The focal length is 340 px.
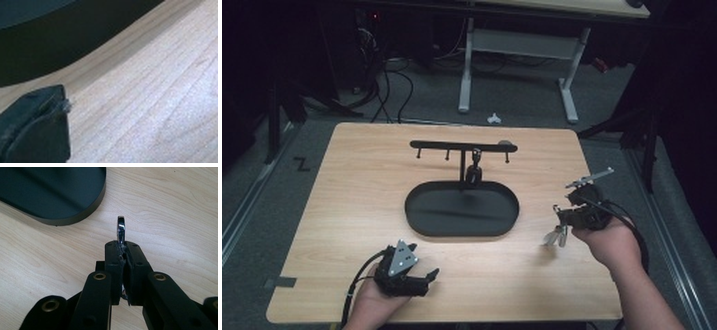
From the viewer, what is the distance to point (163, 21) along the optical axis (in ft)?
0.54

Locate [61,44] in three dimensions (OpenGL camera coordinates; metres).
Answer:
(-0.018, 0.015, -0.144)

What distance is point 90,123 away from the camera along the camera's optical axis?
0.14 meters

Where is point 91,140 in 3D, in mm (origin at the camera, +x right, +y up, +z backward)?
(-6, -22, -131)

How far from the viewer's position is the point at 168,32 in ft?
0.52

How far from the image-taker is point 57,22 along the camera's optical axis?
13.7cm

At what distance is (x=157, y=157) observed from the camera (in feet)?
0.40

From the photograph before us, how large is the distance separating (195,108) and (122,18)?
55mm

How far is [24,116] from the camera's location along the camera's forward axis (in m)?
0.08

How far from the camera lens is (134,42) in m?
0.16

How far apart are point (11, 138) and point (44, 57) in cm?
7.7

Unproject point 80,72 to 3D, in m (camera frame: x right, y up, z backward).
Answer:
(-0.012, 0.004, -0.152)

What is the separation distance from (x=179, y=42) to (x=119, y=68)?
0.098 feet

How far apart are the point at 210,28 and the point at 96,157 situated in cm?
8.0

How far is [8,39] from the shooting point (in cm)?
13.4

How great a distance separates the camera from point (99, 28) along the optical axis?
0.497 feet
